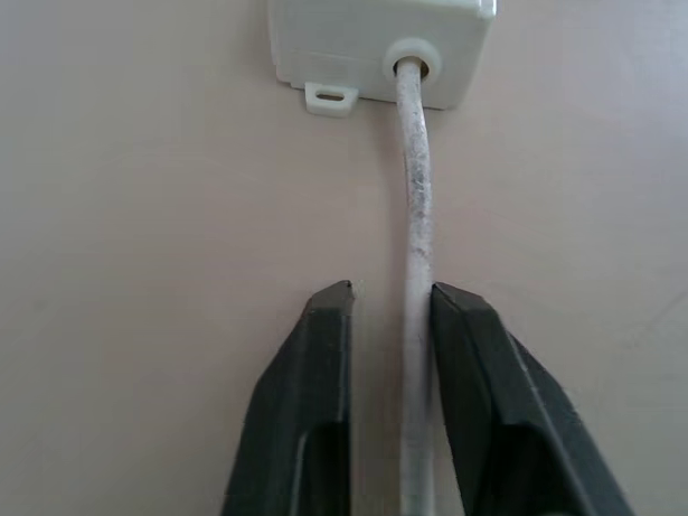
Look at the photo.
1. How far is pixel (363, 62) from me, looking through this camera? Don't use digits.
eleven centimetres
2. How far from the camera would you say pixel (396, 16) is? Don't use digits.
ten centimetres
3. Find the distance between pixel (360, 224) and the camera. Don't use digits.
eleven centimetres
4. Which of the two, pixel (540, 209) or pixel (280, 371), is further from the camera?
pixel (540, 209)
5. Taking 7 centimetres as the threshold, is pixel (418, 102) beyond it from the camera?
yes
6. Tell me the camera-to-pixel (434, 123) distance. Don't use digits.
twelve centimetres
